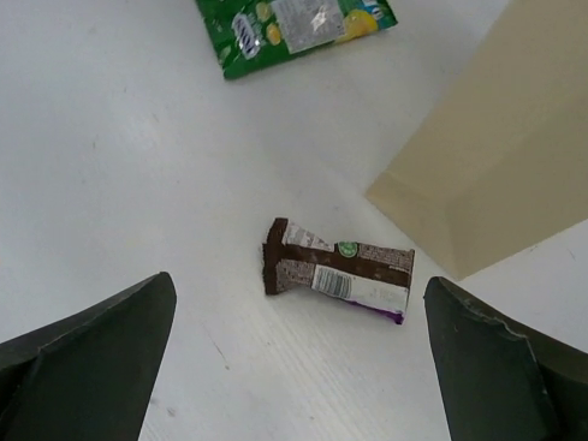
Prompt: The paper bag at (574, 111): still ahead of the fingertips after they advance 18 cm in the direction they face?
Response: Nope.

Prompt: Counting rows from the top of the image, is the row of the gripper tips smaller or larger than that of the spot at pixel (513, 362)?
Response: The row number is smaller for the gripper tips.

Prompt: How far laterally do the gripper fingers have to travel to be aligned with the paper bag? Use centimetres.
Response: Seen from the wrist camera, the paper bag is offset from the fingertips by 11.9 cm right.

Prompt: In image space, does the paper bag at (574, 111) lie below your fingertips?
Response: Nope.

